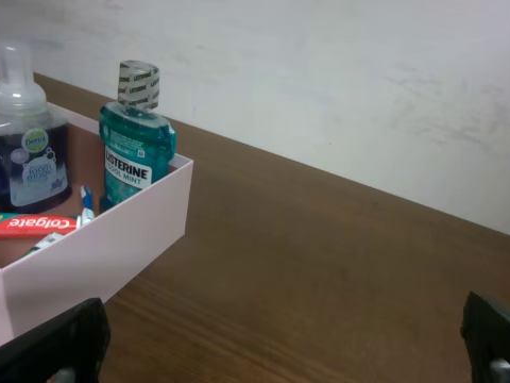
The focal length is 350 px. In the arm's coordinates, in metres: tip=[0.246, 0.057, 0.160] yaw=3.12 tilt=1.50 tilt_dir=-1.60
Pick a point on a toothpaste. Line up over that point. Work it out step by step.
Toothpaste: pixel (10, 222)
Where the gripper would land: below the picture
Offset right in the picture ~ -0.214 m
Offset up in the picture ~ 0.191 m
Picture right, in the arm's axes = (cos(yaw), sin(yaw)) = (cos(3.12), sin(3.12)) = (-1.000, 0.022)
Picture up, in the arm's axes = (-sin(yaw), cos(yaw)) = (-0.022, -1.000)
Move = offset right * picture right + offset up * picture up = -0.214 * (-1.000, 0.022) + 0.191 * (-0.022, -1.000) = (0.210, -0.196) m
Goal = tip + move = (0.246, 0.057) + (0.210, -0.196) = (0.456, -0.139) m
Length of the move = sqrt(0.210**2 + (-0.196)**2) = 0.287 m
Lined up before moving (within 0.02 m)? 0.287 >= 0.02, so no
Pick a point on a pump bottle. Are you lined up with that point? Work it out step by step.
Pump bottle: pixel (14, 149)
Where the gripper would land: below the picture
Offset right in the picture ~ -0.224 m
Offset up in the picture ~ 0.222 m
Picture right, in the arm's axes = (cos(yaw), sin(yaw)) = (cos(3.12), sin(3.12)) = (-1.000, 0.022)
Picture up, in the arm's axes = (-sin(yaw), cos(yaw)) = (-0.022, -1.000)
Move = offset right * picture right + offset up * picture up = -0.224 * (-1.000, 0.022) + 0.222 * (-0.022, -1.000) = (0.219, -0.227) m
Goal = tip + move = (0.246, 0.057) + (0.219, -0.227) = (0.465, -0.170) m
Length of the move = sqrt(0.219**2 + (-0.227)**2) = 0.315 m
Lined up (within 0.02 m)? 0.315 >= 0.02, so no
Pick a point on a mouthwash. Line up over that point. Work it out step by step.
Mouthwash: pixel (136, 138)
Where the gripper would land: below the picture
Offset right in the picture ~ -0.110 m
Offset up in the picture ~ 0.210 m
Picture right, in the arm's axes = (cos(yaw), sin(yaw)) = (cos(3.12), sin(3.12)) = (-1.000, 0.022)
Picture up, in the arm's axes = (-sin(yaw), cos(yaw)) = (-0.022, -1.000)
Move = offset right * picture right + offset up * picture up = -0.110 * (-1.000, 0.022) + 0.210 * (-0.022, -1.000) = (0.105, -0.212) m
Goal = tip + move = (0.246, 0.057) + (0.105, -0.212) = (0.351, -0.155) m
Length of the move = sqrt(0.105**2 + (-0.212)**2) = 0.237 m
Lined up before moving (within 0.02 m)? 0.237 >= 0.02, so no
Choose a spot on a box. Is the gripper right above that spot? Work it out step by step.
Box: pixel (138, 234)
Where the gripper would land: below the picture
Offset right in the picture ~ -0.092 m
Offset up in the picture ~ 0.174 m
Picture right, in the arm's axes = (cos(yaw), sin(yaw)) = (cos(3.12), sin(3.12)) = (-1.000, 0.022)
Picture up, in the arm's axes = (-sin(yaw), cos(yaw)) = (-0.022, -1.000)
Move = offset right * picture right + offset up * picture up = -0.092 * (-1.000, 0.022) + 0.174 * (-0.022, -1.000) = (0.088, -0.176) m
Goal = tip + move = (0.246, 0.057) + (0.088, -0.176) = (0.334, -0.119) m
Length of the move = sqrt(0.088**2 + (-0.176)**2) = 0.197 m
Lined up (within 0.02 m)? 0.197 >= 0.02, so no
